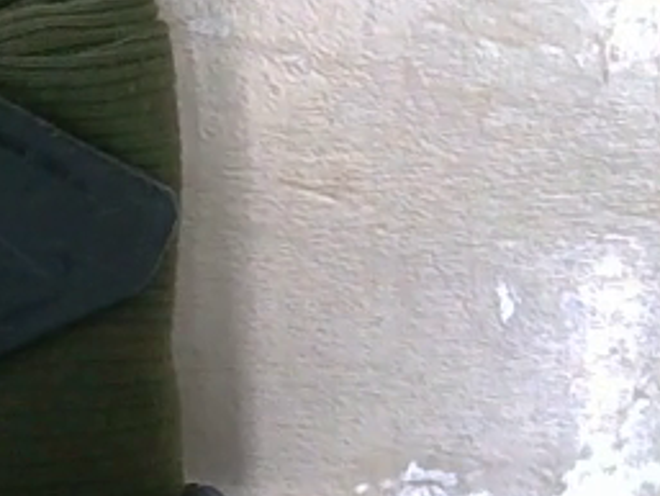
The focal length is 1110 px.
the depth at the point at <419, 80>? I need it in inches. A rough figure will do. 6
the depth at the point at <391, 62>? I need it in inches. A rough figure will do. 6
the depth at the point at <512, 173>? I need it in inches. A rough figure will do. 6
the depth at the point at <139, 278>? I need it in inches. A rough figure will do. 5
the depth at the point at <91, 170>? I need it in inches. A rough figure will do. 5
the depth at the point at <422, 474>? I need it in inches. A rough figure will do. 6
